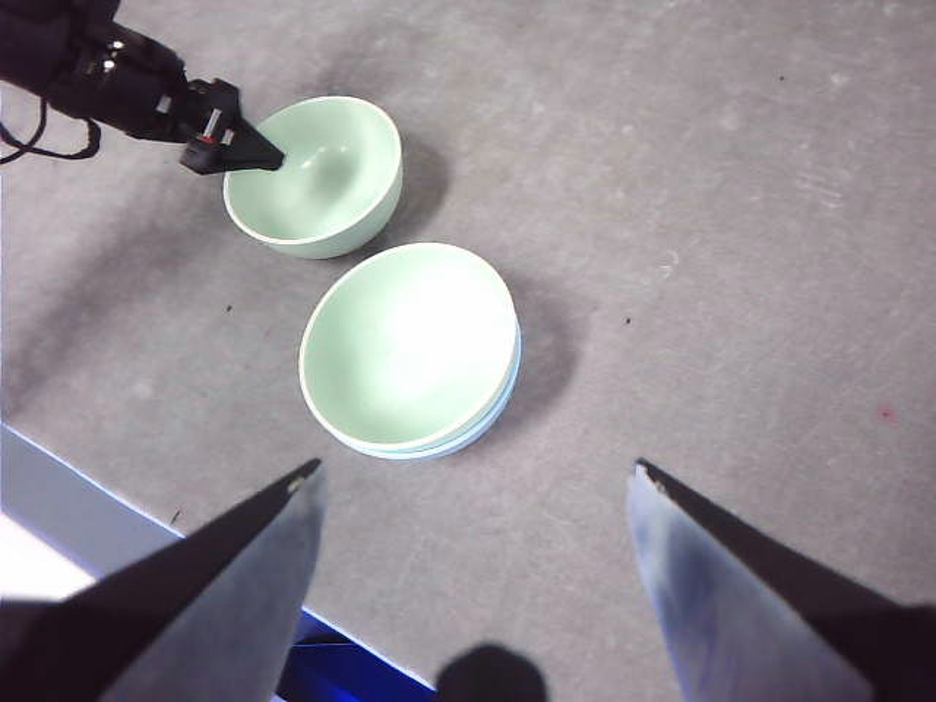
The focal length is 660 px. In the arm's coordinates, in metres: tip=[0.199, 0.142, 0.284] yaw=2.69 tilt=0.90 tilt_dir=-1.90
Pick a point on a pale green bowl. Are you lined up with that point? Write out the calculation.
Pale green bowl: at (407, 347)
Going straight down, the gripper lands at: (545, 635)
Gap right in the picture ≈ -0.087 m
Gap up in the picture ≈ 0.181 m
Picture right, in the arm's axes = (cos(yaw), sin(yaw)) = (cos(2.69), sin(2.69)) = (-0.900, 0.436)
Picture up, in the arm's axes = (-sin(yaw), cos(yaw)) = (-0.436, -0.900)
Move = gap right * picture right + gap up * picture up = -0.087 * (-0.900, 0.436) + 0.181 * (-0.436, -0.900) = (-0.001, -0.201) m
Target = tip + move = (0.199, 0.142) + (-0.001, -0.201) = (0.198, -0.059) m
Distance to move = sqrt((-0.001)^2 + (-0.201)^2) = 0.201 m
Lined up (within 0.02 m)? 0.201 >= 0.02, so no
